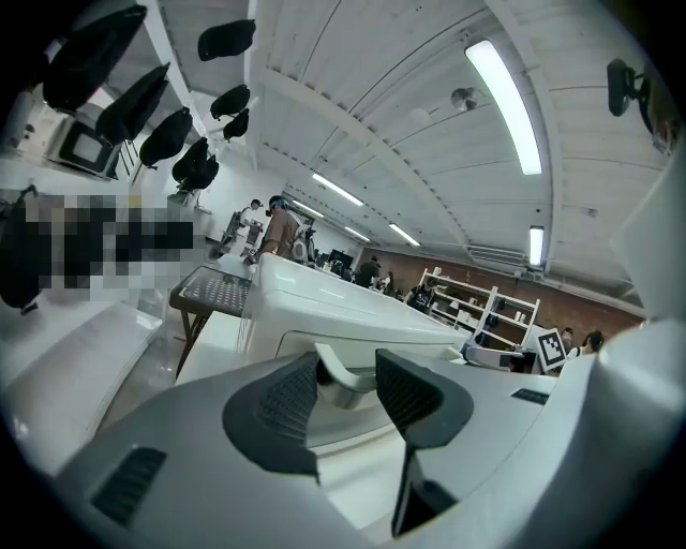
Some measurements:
the door handle at [340, 376] depth (from camera): 0.10 m.
sensor-to-spot at pixel [466, 331] distance: 2.93 m.
more distant of the spot at pixel [482, 262] / the spot at pixel [420, 240]: The spot at pixel [420, 240].
the spot at pixel [334, 247] depth estimate: 5.37 m.
the spot at pixel [383, 341] camera distance: 0.14 m.
